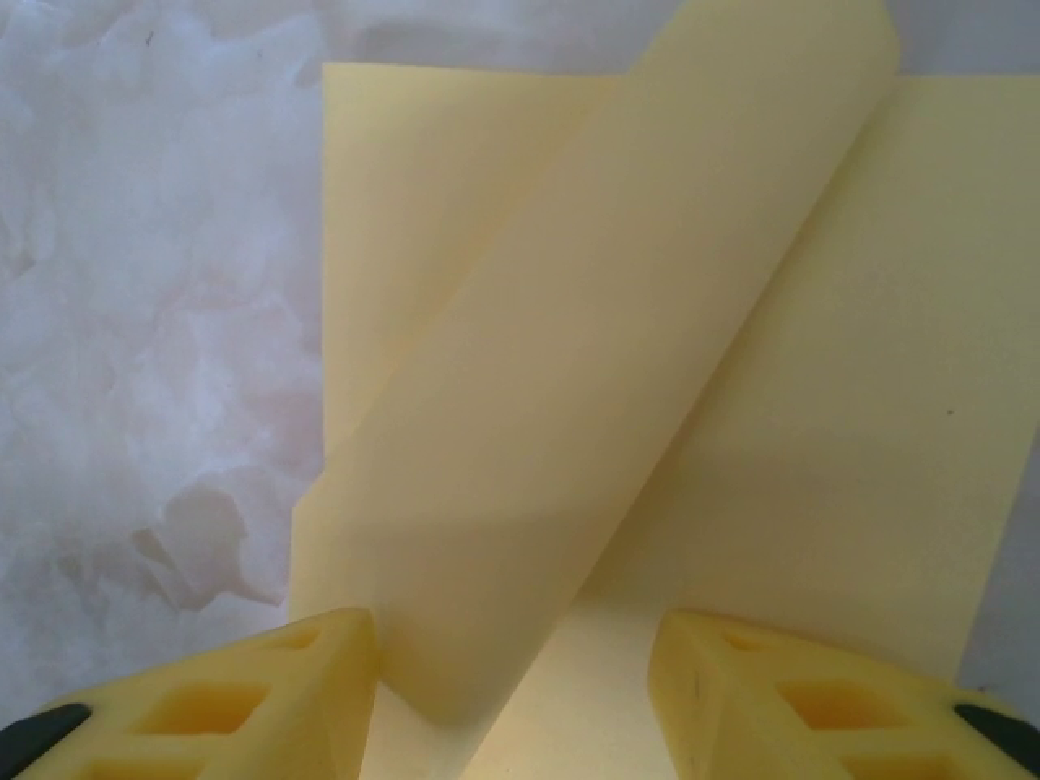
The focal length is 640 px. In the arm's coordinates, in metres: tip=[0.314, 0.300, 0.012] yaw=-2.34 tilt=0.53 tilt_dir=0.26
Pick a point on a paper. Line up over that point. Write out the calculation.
Paper: at (537, 455)
Spot straight below the gripper: (524, 638)
Offset right in the image ≈ 0.003 m
Offset up in the image ≈ 0.028 m
Image right, in the arm's axes = (cos(yaw), sin(yaw)) = (cos(-2.34), sin(-2.34)) = (-0.696, -0.718)
Image up, in the arm's axes = (-sin(yaw), cos(yaw)) = (0.718, -0.696)
Move = offset right × image right + offset up × image up = 0.003 × (-0.696, -0.718) + 0.028 × (0.718, -0.696) = (0.018, -0.022) m
New position = tip + move = (0.314, 0.300) + (0.018, -0.022) = (0.332, 0.278) m
Length of the move = √(0.018² + (-0.022)²) = 0.028 m
Lined up before moving (within 0.02 m)? 0.028 ≥ 0.02, so no
